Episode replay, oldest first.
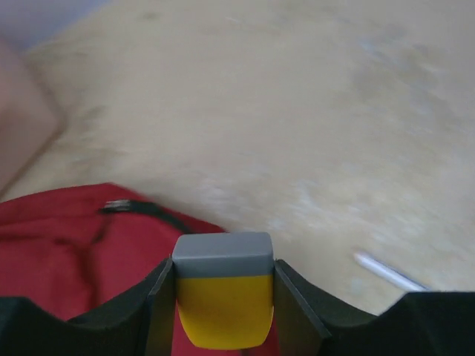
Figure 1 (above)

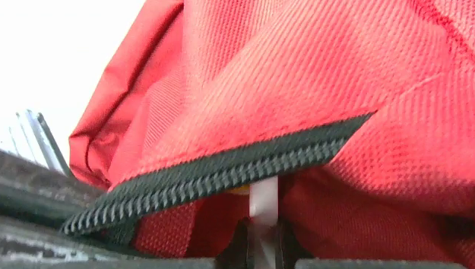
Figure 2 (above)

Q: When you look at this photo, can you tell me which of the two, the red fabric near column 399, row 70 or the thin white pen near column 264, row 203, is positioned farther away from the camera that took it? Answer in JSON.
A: {"answer": "thin white pen"}
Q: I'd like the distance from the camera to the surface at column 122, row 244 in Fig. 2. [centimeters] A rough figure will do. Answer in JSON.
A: {"answer_cm": 7}
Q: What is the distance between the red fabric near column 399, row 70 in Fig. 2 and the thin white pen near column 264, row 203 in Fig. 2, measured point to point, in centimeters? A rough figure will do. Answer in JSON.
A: {"answer_cm": 7}
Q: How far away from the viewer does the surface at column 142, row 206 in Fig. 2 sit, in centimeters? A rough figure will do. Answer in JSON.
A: {"answer_cm": 6}
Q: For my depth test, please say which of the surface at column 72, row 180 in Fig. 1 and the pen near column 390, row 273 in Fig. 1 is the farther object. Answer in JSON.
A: {"answer": "surface at column 72, row 180 in Fig. 1"}
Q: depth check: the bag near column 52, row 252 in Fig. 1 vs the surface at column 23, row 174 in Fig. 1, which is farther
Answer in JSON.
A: {"answer": "surface at column 23, row 174 in Fig. 1"}
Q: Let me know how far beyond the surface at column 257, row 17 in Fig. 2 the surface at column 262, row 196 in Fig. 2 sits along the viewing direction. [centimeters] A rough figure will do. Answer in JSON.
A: {"answer_cm": 2}
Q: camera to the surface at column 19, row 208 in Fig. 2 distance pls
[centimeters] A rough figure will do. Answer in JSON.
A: {"answer_cm": 6}
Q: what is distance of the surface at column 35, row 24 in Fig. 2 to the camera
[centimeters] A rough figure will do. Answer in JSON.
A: {"answer_cm": 54}
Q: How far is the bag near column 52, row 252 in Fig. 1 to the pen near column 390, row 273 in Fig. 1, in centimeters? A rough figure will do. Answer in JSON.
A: {"answer_cm": 34}
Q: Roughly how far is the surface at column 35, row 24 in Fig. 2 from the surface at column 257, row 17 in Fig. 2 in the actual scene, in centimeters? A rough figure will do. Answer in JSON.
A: {"answer_cm": 56}
